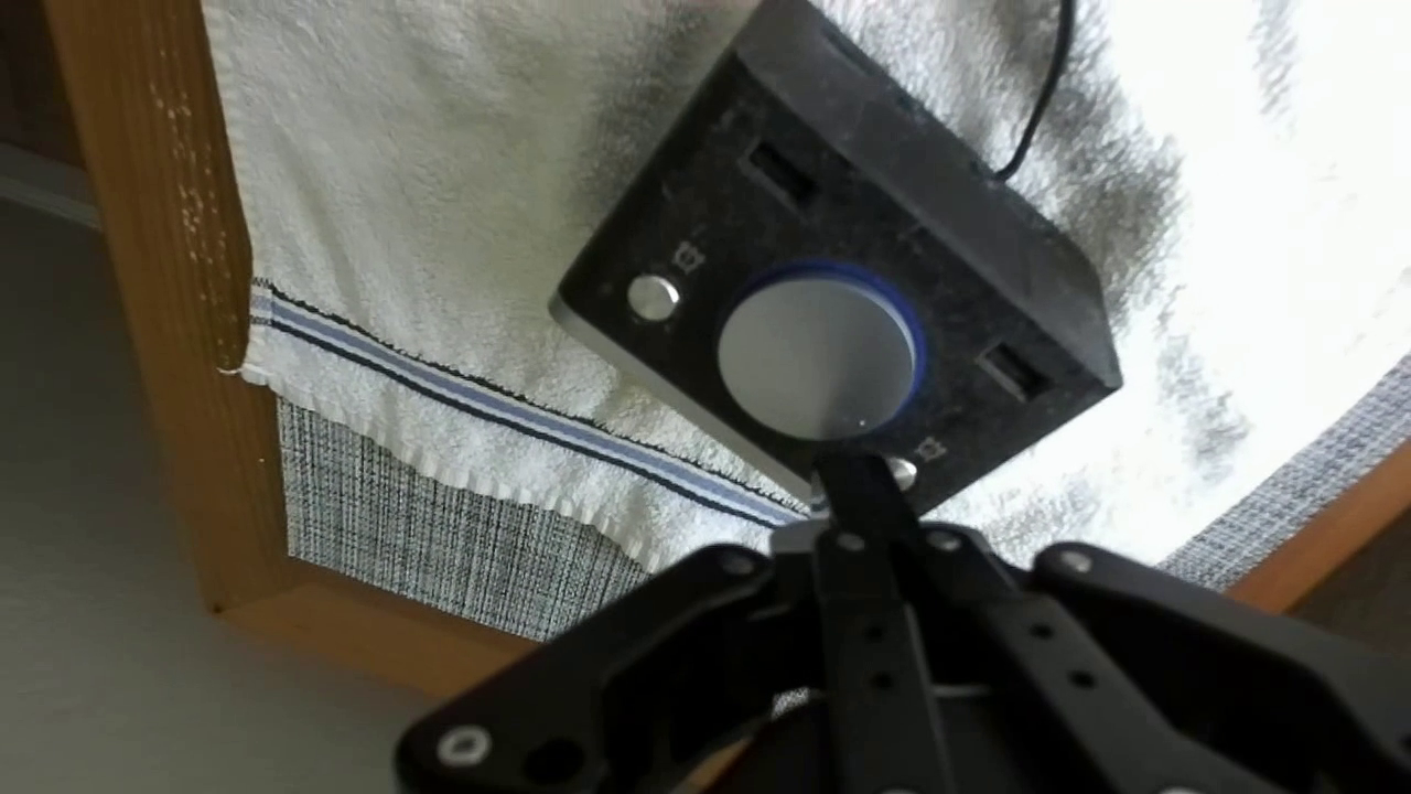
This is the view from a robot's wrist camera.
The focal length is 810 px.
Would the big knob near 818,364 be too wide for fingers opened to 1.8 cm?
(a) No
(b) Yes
(b) Yes
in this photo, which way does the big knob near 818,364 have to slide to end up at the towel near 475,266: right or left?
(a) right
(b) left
(b) left
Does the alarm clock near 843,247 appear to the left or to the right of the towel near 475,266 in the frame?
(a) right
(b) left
(a) right
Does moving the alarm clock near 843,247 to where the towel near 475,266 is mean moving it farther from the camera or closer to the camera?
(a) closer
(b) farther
(b) farther
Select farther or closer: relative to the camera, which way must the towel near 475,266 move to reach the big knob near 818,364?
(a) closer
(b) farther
(a) closer
